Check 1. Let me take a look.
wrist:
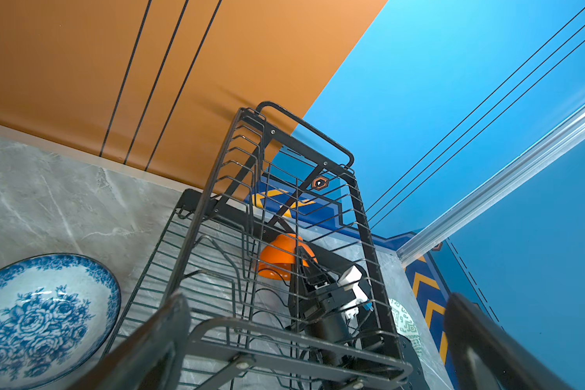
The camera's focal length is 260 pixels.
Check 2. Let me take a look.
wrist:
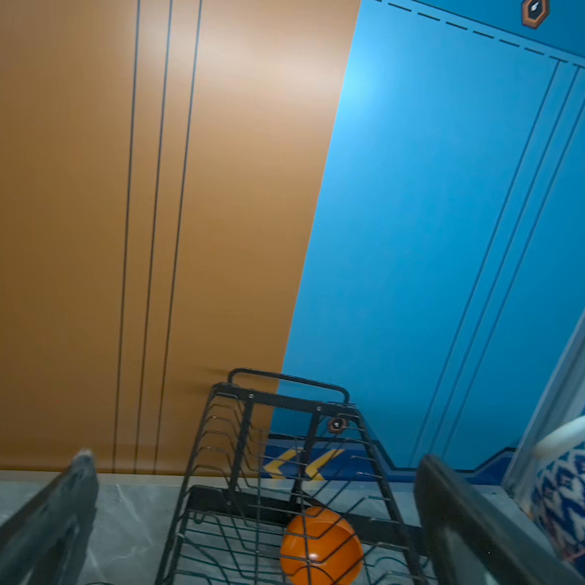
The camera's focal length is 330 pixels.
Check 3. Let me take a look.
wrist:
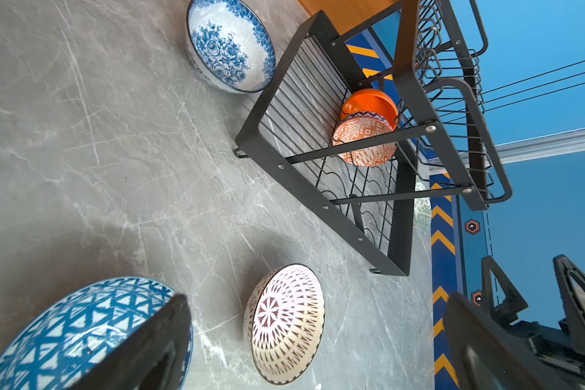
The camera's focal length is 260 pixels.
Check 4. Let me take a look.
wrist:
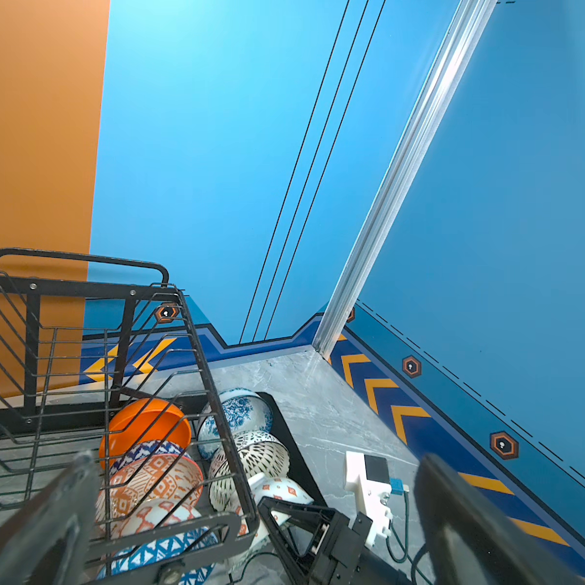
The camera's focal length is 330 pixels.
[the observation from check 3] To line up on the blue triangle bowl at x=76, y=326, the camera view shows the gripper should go down.
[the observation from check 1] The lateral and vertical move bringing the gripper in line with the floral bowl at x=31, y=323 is 301 mm to the left and 181 mm down.
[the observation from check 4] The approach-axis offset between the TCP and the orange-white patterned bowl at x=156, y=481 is 154 mm.
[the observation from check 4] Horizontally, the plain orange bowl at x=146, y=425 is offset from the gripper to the left.
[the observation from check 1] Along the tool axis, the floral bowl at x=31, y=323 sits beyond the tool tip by 117 mm.
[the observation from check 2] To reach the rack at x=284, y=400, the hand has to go right.
